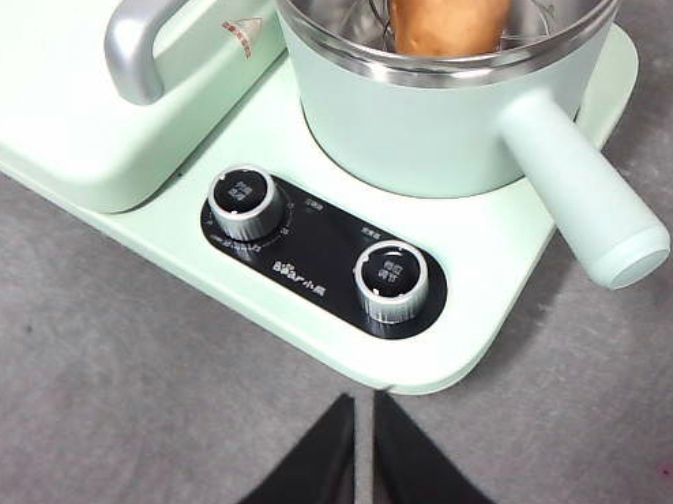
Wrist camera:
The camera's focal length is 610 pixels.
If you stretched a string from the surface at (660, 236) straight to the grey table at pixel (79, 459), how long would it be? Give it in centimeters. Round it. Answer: Somewhere around 29 centimeters.
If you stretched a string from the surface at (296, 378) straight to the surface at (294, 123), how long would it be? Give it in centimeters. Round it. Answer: Somewhere around 14 centimeters.
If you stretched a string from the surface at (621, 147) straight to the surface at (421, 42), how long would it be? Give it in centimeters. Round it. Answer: Somewhere around 17 centimeters.
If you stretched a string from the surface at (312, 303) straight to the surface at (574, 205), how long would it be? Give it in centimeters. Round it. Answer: Somewhere around 12 centimeters.
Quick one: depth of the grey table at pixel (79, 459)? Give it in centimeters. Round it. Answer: It's 32 centimeters away.
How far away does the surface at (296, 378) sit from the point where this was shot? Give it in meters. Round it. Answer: About 0.33 meters from the camera.
